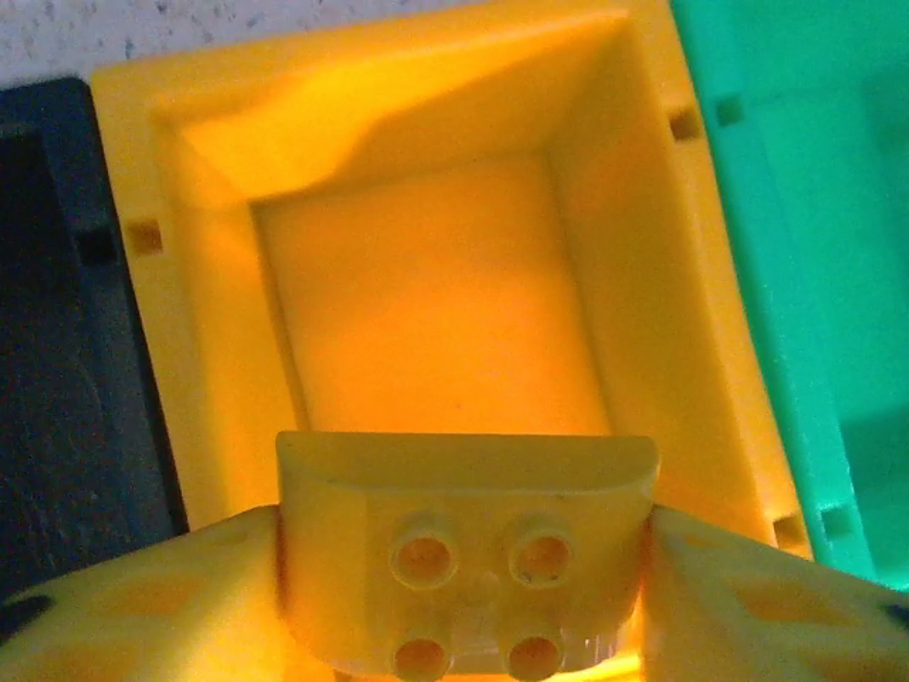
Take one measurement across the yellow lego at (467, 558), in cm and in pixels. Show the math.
True size ≈ 5.4 cm
Opposite edges: (281, 555), (643, 561)
Size in the image = √((643 − 281)² + (561 − 555)²) = 362 px
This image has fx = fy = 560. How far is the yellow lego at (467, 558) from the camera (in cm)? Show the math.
Distance = focal length × true size / size in the image = 560 × 5.4 / 362 = 8.4 cm
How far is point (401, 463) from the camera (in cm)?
8.1
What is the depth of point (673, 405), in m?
0.14
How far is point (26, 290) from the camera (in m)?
0.18
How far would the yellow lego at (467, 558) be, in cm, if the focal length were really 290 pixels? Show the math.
Distance = focal length × true size / size in the image = 290 × 5.4 / 362 = 4.3 cm
